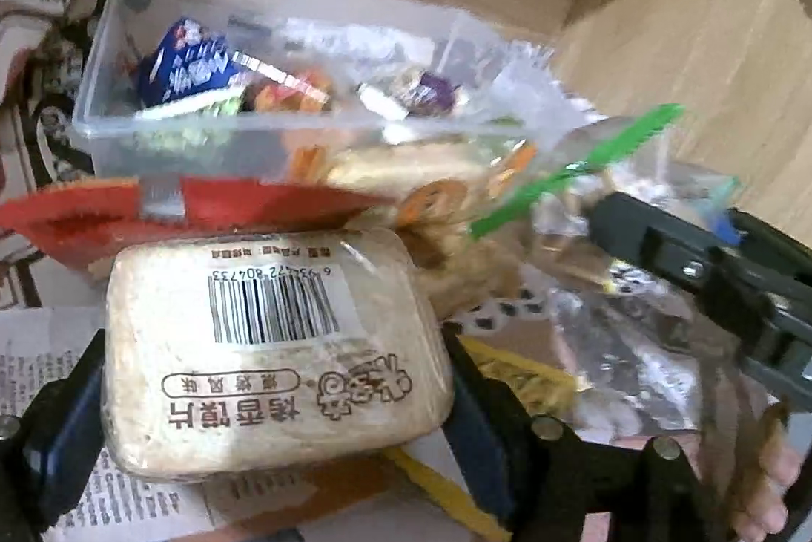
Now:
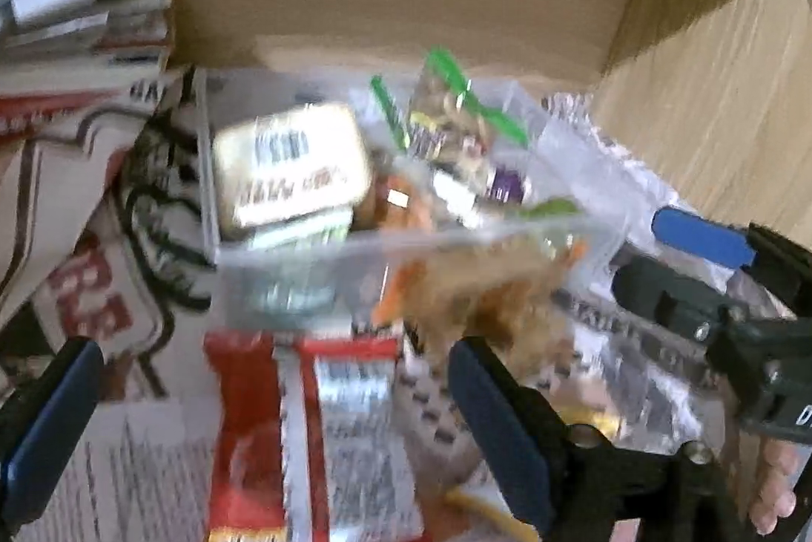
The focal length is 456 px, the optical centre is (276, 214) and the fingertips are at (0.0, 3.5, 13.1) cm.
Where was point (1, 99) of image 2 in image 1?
out of view
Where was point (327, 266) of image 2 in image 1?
[217, 144]
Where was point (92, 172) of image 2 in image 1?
out of view
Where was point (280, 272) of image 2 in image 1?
[163, 145]
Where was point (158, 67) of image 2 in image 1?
out of view
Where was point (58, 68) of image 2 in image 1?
out of view
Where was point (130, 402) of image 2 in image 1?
out of view
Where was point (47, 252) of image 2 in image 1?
out of view
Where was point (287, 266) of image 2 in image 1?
[170, 138]
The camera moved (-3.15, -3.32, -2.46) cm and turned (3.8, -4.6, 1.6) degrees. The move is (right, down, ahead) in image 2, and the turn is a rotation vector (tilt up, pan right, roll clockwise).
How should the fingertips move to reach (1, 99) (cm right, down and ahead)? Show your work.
In image 1: out of view, so can't triangulate
Estimated depth ~ 25.1 cm
Right of the camera ~ -17.9 cm
Down from the camera ~ -7.5 cm
From the fingertips = (right, down, depth) - fingertips = (-17.9, -7.5, 25.1) - (0.0, 3.5, 13.1) = (-17.9, -11.0, 12.0) cm
Is that point where the fingertips would close? no
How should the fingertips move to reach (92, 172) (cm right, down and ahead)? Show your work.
In image 1: out of view, so can't triangulate
Estimated depth ~ 24.1 cm
Right of the camera ~ -10.4 cm
Down from the camera ~ -2.4 cm
From the fingertips = (right, down, depth) - fingertips = (-10.4, -2.4, 24.1) - (0.0, 3.5, 13.1) = (-10.4, -5.9, 11.0) cm
Is that point where the fingertips would close? no
